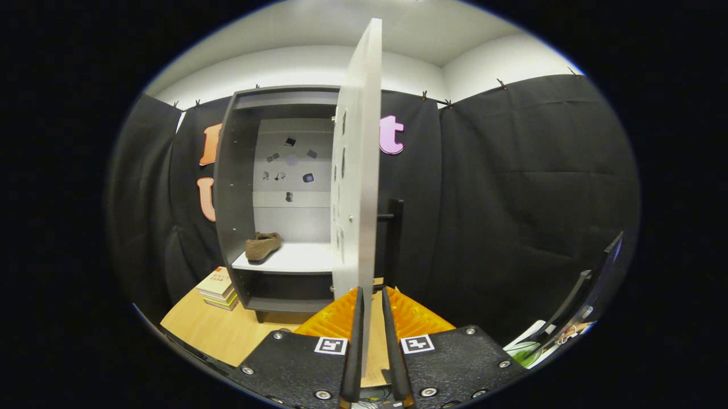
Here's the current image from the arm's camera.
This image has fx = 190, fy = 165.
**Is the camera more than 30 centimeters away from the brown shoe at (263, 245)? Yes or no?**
yes

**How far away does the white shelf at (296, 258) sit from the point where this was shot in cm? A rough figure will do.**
58 centimeters

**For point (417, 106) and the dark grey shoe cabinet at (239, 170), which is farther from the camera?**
point (417, 106)

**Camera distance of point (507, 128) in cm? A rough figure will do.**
73 centimeters

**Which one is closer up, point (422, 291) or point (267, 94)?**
point (267, 94)

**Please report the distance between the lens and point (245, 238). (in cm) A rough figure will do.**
57 centimeters

